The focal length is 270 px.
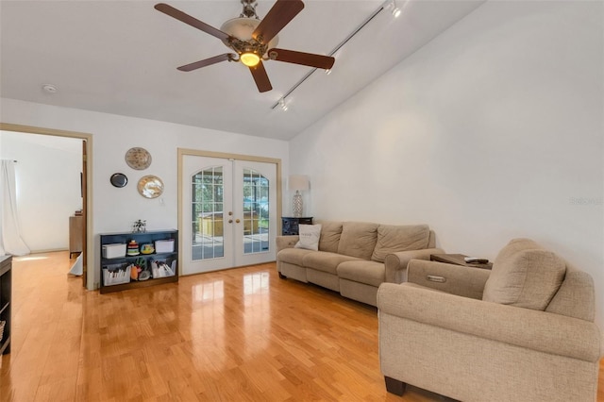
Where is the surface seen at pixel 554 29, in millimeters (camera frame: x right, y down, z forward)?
(2234, -1516, 2422)

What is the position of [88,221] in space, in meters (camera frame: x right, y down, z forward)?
(-3.01, 0.29, 3.86)

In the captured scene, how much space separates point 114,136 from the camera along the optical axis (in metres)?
4.02

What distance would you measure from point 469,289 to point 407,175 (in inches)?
71.5

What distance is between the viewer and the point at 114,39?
2.69 metres

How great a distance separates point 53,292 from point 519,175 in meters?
5.78

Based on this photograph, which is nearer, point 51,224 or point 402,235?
point 402,235

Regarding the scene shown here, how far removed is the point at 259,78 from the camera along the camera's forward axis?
255 cm

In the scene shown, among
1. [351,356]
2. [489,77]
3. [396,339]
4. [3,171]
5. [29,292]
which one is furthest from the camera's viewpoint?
[3,171]

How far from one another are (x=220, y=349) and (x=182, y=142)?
11.4 ft

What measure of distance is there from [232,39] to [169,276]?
3.55 metres

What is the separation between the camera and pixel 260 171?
5.44 metres

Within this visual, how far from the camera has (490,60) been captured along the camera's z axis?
9.32 feet

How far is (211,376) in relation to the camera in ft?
6.22

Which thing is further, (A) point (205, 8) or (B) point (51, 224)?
(B) point (51, 224)

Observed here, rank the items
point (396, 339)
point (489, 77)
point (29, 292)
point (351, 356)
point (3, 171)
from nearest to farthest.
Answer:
point (396, 339), point (351, 356), point (489, 77), point (29, 292), point (3, 171)

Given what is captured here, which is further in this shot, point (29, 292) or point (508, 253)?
point (29, 292)

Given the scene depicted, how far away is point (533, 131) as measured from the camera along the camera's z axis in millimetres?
2557

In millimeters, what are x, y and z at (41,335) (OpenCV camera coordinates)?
(-2384, 1229, 2500)

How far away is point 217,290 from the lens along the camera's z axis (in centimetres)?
380

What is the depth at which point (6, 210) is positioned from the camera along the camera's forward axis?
20.2 ft

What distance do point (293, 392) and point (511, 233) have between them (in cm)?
249

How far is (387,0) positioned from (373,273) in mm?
2748
